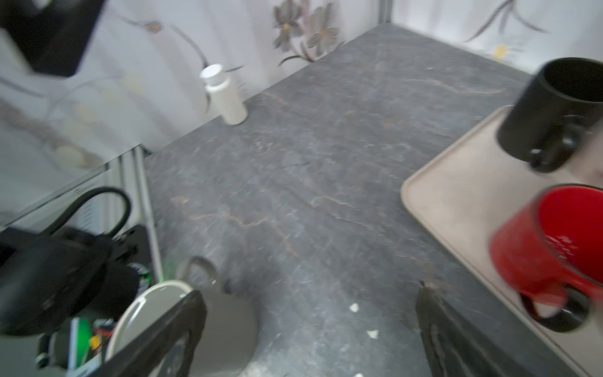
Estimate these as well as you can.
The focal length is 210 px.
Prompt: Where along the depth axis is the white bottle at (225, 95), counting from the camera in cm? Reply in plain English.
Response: Its depth is about 41.3 cm.

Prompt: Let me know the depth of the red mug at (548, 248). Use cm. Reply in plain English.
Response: 17.3 cm or so.

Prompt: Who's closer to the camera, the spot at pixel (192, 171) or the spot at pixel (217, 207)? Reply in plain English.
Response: The spot at pixel (217, 207), it seems.

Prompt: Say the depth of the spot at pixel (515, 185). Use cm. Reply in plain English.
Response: I'd say 28.9 cm.

